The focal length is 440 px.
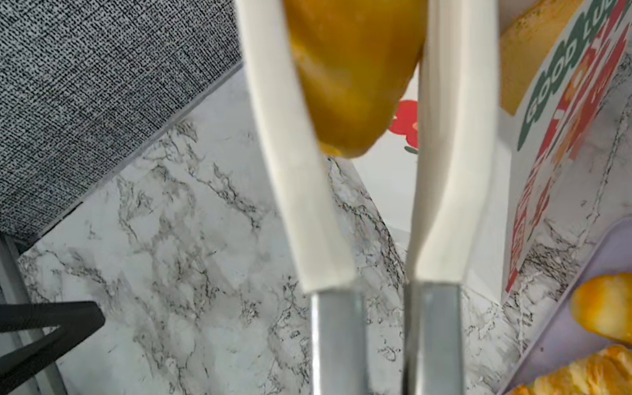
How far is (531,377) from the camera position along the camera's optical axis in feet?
1.049

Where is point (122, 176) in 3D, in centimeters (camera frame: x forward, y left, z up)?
(56.0, 21.6, 2.3)

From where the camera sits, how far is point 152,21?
1.801 ft

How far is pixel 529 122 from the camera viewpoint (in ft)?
0.489

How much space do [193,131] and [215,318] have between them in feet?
0.701

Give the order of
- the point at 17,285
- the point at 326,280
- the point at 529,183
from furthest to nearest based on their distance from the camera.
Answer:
1. the point at 17,285
2. the point at 529,183
3. the point at 326,280

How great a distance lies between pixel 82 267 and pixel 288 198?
20.81 inches

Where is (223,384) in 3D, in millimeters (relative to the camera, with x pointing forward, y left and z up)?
(417, 77, -158)

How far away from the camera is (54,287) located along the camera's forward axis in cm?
53.1

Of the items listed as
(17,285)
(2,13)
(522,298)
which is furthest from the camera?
(17,285)

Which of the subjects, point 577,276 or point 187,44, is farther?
point 187,44

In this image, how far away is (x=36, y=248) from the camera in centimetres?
56.3

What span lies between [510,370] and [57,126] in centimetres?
54.7

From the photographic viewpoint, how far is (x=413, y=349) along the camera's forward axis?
0.061m

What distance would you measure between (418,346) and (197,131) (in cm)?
51.8

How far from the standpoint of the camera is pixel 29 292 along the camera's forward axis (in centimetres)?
54.1

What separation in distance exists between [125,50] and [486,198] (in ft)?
1.873

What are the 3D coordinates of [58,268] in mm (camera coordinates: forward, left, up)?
(539, 272, -72)

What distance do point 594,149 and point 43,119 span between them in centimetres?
58.9

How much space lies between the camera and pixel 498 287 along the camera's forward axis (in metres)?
0.307

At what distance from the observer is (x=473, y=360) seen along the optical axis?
13.52 inches

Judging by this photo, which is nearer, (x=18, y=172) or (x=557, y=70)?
(x=557, y=70)

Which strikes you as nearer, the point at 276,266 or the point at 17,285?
the point at 276,266
